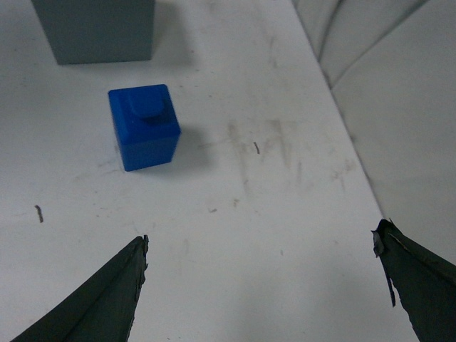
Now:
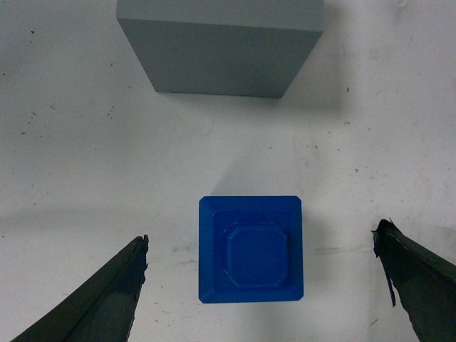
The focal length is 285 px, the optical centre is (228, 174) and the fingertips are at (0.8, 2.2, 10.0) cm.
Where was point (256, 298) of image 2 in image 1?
[152, 136]
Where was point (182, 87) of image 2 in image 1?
[79, 59]
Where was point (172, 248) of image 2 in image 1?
[97, 164]
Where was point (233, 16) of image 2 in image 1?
out of view
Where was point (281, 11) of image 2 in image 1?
out of view
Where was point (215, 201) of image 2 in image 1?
[117, 92]
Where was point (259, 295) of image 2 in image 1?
[154, 131]
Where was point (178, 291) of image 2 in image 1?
[109, 192]
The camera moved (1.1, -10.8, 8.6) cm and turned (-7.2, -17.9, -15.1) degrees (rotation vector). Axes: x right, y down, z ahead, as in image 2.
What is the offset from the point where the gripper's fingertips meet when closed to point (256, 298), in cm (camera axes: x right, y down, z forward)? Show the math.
In image 1: (152, 136)
Lens distortion: small
With the camera's turn undone = (152, 136) rotated by (7.2, 17.9, 15.1) degrees = (258, 93)
Disparity in y = 93 - 298 = -205 px
Pixels from centre = 93 - 174 = -81 px
Depth = (focal length * move down - pixels from centre * move ahead) / disparity = (285 * (-10.8) - (-81) * 8.6) / (-205) = (-3078 - (-696.6)) / (-205) = -2381.4 / (-205) = 11.6 cm
Right of the camera = (x - centre x) * depth / focal length = (256 - 228) * 11.6 / 285 = 1.1 cm
Down from the camera = (y - centre y) * depth / focal length = (298 - 174) * 11.6 / 285 = 5.0 cm
From the fingertips = (right, down, depth) - fingertips = (1.1, 5.0, 11.6) - (0.8, 2.2, 10.0) = (0.3, 2.8, 1.6) cm
Between the fingers? no
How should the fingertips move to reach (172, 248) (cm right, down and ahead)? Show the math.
In image 1: (97, 164)
Lens distortion: small
With the camera's turn undone = (97, 164) rotated by (7.2, 17.9, 15.1) degrees = (203, 110)
Disparity in y = 110 - 248 = -138 px
Pixels from centre = 110 - 174 = -64 px
Depth = (focal length * move down - pixels from centre * move ahead) / disparity = (285 * (-10.8) - (-64) * 8.6) / (-138) = (-3078 - (-550.4)) / (-138) = -2527.6 / (-138) = 18.3 cm
Right of the camera = (x - centre x) * depth / focal length = (172 - 228) * 18.3 / 285 = -3.6 cm
Down from the camera = (y - centre y) * depth / focal length = (248 - 174) * 18.3 / 285 = 4.8 cm
From the fingertips = (right, down, depth) - fingertips = (-3.6, 4.8, 18.3) - (0.8, 2.2, 10.0) = (-4.4, 2.6, 8.3) cm
Between the fingers? no
